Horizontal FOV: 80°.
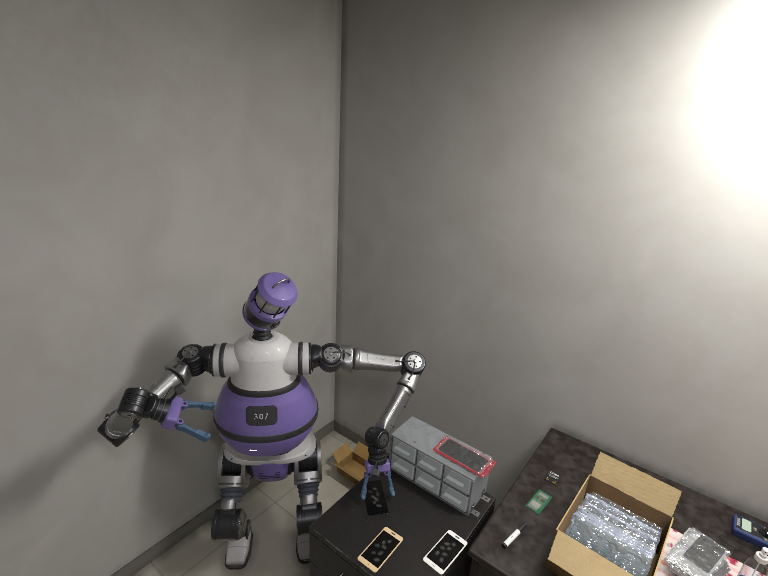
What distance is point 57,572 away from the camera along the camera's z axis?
5.909 ft

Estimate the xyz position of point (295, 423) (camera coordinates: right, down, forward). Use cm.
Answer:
(-34.7, 53.2, 179.1)

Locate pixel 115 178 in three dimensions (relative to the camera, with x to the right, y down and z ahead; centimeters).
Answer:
(-92.9, -37.9, 157.9)

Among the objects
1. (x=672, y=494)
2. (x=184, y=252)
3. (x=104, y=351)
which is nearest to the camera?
(x=672, y=494)

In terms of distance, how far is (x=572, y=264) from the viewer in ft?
6.00

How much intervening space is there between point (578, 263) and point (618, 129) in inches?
19.99

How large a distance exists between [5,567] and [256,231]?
5.109 feet

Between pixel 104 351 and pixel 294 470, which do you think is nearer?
pixel 104 351

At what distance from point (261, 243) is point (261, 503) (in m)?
1.43

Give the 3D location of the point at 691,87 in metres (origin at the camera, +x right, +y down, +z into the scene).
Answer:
(0.979, -0.639, 1.454)

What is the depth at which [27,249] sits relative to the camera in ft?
4.70

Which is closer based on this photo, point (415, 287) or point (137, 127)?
point (137, 127)

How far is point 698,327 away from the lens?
63.75 inches

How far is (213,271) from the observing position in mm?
1996

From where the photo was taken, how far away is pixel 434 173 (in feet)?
6.89

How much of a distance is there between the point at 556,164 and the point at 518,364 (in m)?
0.90

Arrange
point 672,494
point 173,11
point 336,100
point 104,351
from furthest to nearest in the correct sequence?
1. point 336,100
2. point 104,351
3. point 173,11
4. point 672,494

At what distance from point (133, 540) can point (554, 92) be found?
258.3 cm

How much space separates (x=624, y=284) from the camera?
5.677ft

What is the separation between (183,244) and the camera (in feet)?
6.06

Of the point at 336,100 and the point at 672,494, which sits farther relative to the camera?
the point at 336,100

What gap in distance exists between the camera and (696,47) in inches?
55.91

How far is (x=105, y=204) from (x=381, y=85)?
129.2 cm
